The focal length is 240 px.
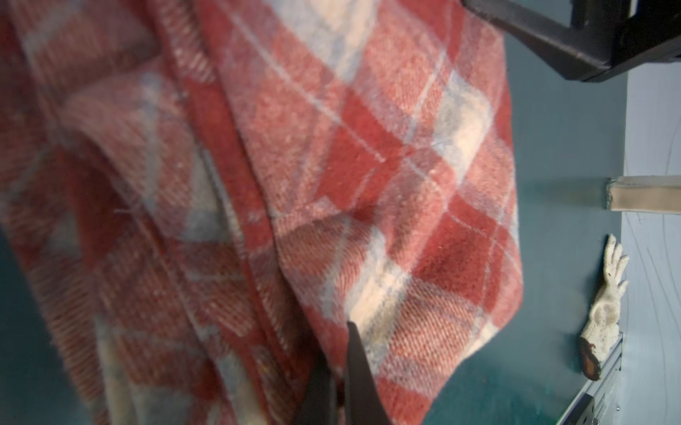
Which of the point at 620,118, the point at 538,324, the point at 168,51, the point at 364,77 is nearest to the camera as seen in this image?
the point at 168,51

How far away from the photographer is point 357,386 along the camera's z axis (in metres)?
0.064

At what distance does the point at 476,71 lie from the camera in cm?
11.9

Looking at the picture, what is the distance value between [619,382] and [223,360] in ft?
2.512

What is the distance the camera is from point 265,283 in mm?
78

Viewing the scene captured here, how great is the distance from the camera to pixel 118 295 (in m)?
0.072

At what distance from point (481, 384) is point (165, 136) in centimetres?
28.7

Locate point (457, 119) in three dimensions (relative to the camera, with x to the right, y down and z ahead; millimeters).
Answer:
(57, -38, 113)

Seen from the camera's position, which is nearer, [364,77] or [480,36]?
[364,77]

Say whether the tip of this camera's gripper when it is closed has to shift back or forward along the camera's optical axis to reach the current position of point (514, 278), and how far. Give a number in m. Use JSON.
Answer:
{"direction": "forward", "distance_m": 0.037}

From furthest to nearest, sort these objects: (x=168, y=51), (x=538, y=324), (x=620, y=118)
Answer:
(x=620, y=118)
(x=538, y=324)
(x=168, y=51)

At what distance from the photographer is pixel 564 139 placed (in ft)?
0.898

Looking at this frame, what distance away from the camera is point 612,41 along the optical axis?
116 mm

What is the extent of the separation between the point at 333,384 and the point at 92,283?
7.6 centimetres

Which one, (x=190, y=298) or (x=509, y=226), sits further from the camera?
(x=509, y=226)

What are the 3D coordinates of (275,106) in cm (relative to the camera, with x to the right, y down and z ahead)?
(-1.8, -2.8, 7.1)

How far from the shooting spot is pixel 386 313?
0.100 meters

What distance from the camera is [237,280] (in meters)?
0.078

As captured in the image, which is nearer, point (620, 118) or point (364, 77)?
point (364, 77)

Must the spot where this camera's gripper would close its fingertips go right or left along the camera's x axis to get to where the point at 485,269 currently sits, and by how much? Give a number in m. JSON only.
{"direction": "right", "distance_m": 0.075}

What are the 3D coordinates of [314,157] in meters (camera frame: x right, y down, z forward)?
(-0.008, -0.016, 0.082)

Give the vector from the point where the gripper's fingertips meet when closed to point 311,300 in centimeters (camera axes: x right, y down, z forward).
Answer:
(-0.8, -2.2, -1.5)

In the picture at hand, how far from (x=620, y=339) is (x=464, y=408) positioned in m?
0.518

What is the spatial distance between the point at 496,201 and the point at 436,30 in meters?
0.088

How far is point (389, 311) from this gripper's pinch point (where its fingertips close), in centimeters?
2.5

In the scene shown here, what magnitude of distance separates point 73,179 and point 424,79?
0.404 ft

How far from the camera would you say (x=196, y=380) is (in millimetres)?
79
